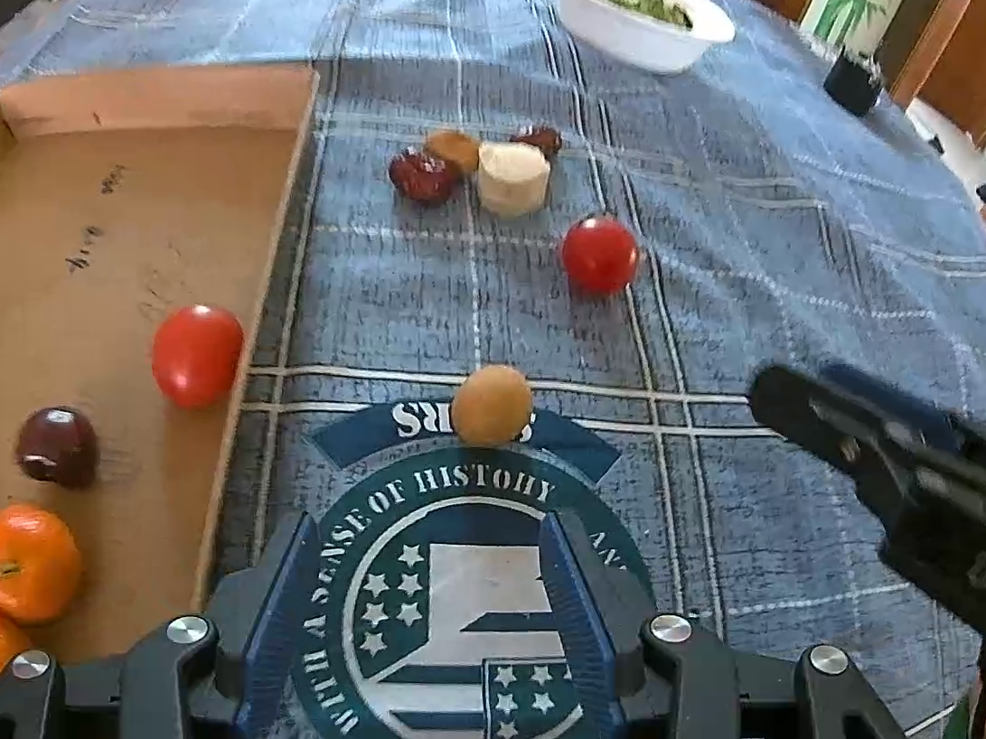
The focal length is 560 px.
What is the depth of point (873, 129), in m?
0.382
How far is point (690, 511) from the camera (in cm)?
18.3
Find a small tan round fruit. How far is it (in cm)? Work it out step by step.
Pixel: (493, 403)
Opposite edges: (491, 364), (491, 447)
Size in the image = 447 - 364 = 83 px
Actual size: about 2.7 cm
Distance = focal length * actual size / size in the image = 560 * 2.7 / 83 = 18.2 cm
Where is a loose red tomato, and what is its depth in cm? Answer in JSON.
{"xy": [598, 254], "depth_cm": 21.1}
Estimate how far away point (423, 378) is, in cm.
20.0
